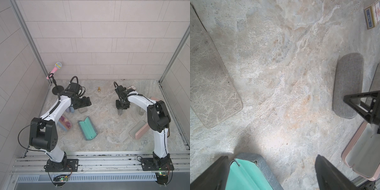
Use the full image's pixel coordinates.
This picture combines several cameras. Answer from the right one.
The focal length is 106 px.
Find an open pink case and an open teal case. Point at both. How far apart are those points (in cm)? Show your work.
Open pink case: pixel (368, 156), depth: about 35.8 cm
Open teal case: pixel (246, 176), depth: about 21.9 cm
Difference across the image: about 37.9 cm
Depth difference = 35.8 - 21.9 = 13.9 cm
Straight-line distance = sqrt(difference across the image^2 + depth difference^2) = sqrt(37.9^2 + 13.9^2) = 40.4 cm
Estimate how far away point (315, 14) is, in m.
0.251
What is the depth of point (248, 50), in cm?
20.1
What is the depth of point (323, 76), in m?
0.286
